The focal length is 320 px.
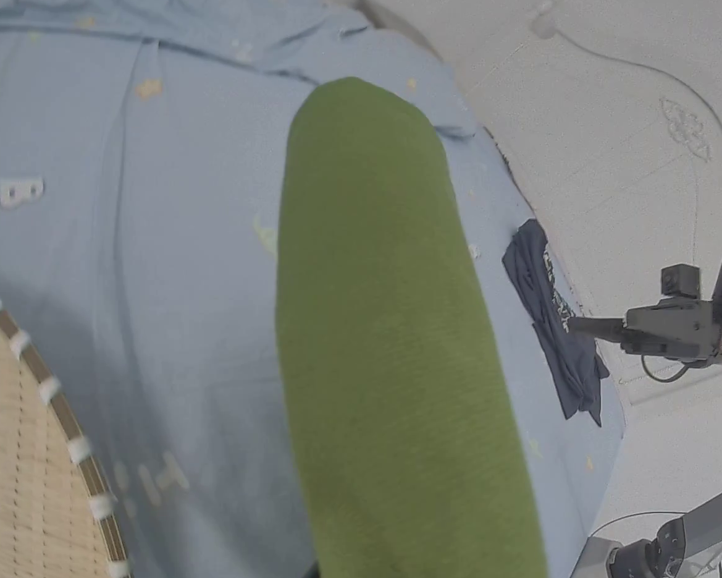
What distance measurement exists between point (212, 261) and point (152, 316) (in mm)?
70

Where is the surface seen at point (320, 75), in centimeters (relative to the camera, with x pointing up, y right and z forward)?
(37.0, -8.0, 51.5)

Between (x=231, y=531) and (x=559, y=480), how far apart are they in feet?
1.585

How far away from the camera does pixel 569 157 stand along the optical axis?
2.857 ft

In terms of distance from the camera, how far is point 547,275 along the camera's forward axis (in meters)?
0.692

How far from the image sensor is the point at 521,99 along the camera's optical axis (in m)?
0.983

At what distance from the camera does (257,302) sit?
10.86 inches

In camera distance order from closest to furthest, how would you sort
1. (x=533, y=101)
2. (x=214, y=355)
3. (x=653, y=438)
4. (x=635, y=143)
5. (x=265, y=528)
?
(x=265, y=528) → (x=214, y=355) → (x=653, y=438) → (x=635, y=143) → (x=533, y=101)

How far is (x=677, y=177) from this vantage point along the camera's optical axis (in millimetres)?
619

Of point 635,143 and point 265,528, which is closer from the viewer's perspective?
point 265,528

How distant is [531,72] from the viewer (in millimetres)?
942

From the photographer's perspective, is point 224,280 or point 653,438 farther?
point 653,438

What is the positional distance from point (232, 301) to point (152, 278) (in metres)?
0.066

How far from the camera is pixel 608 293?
31.32 inches

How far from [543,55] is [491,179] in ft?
1.971

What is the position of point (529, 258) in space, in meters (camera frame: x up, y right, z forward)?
(0.078, 0.373, 0.658)

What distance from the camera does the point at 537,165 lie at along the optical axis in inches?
37.81

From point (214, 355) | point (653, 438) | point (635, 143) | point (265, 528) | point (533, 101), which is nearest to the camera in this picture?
point (265, 528)

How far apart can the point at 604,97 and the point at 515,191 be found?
0.436 m

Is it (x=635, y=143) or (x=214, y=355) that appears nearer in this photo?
(x=214, y=355)

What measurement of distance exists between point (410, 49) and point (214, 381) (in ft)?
2.944

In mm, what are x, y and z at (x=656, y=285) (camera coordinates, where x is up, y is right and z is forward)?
(39, 840, 690)

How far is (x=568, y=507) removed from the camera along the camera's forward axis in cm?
37.3
